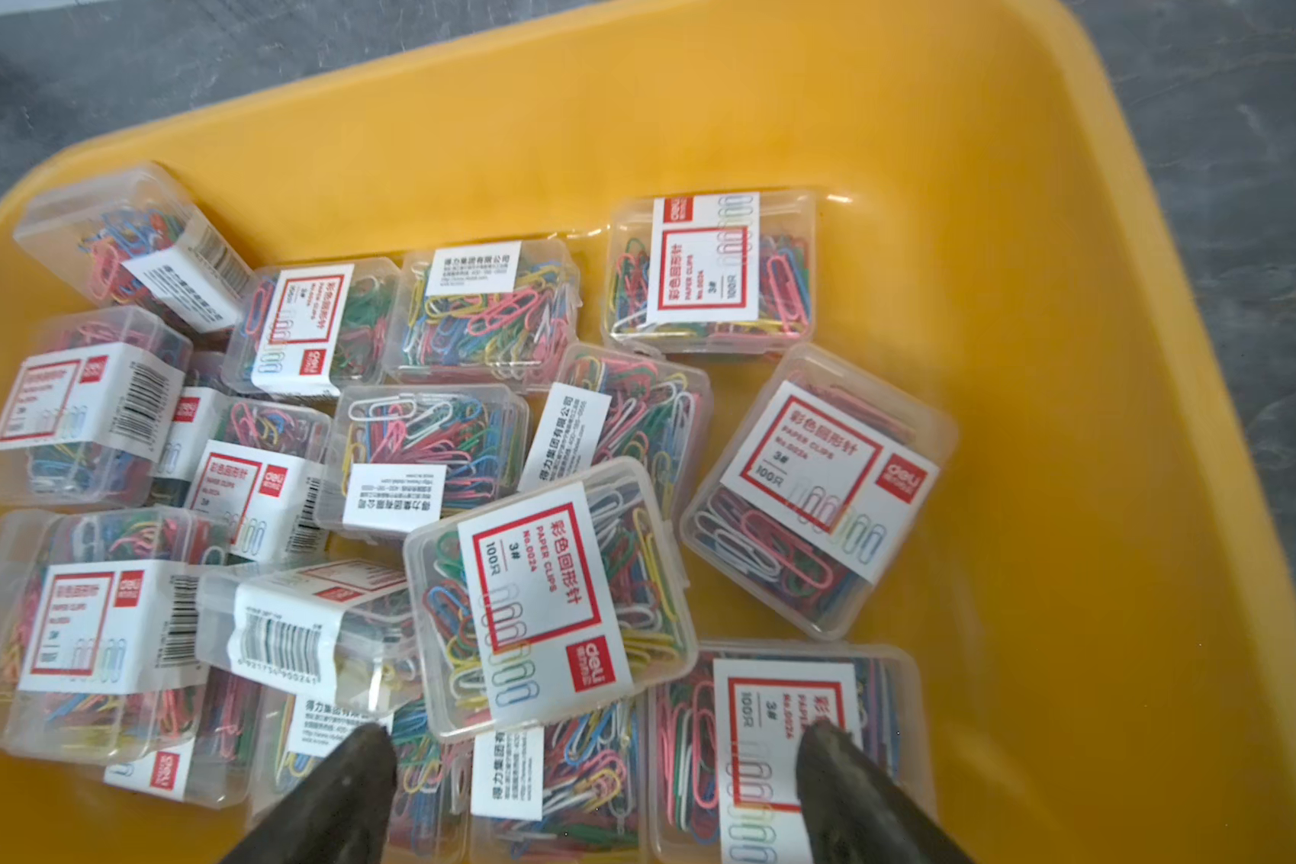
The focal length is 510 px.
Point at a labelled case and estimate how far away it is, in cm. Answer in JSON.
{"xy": [801, 522], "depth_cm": 14.3}
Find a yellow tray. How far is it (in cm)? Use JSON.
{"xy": [1085, 599], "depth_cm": 11.1}
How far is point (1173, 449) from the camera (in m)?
0.09
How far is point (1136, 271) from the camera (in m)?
0.10
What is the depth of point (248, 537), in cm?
17.8
